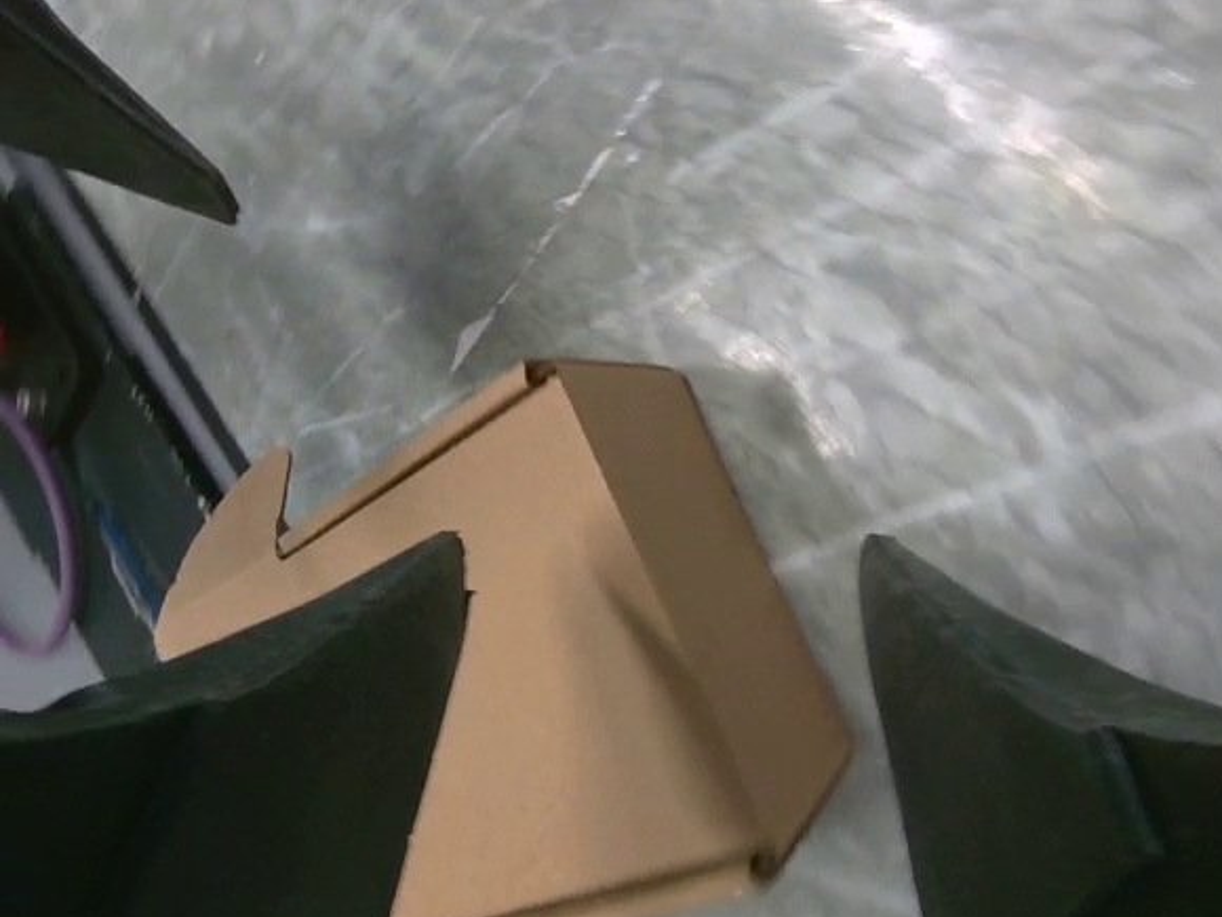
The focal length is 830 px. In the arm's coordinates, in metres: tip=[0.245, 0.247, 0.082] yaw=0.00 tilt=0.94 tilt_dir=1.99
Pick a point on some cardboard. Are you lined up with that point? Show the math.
Cardboard: pixel (643, 749)
Where the gripper would land if lowered straight down: (809, 512)
Offset right in the image ≈ -0.011 m
Offset up in the image ≈ -0.043 m
Image right, in the arm's axes = (cos(yaw), sin(yaw)) = (cos(0.00), sin(0.00)) = (1.000, 0.000)
Image up, in the arm's axes = (-sin(yaw), cos(yaw)) = (0.000, 1.000)
Move = offset right * image right + offset up * image up = -0.011 * (1.000, 0.000) + (-0.043) * (0.000, 1.000) = (-0.011, -0.043) m
New position = tip + move = (0.245, 0.247) + (-0.011, -0.043) = (0.234, 0.204) m
Distance to move = sqrt((-0.011)^2 + (-0.043)^2) = 0.044 m
Lined up (within 0.02 m)? 0.044 >= 0.02, so no
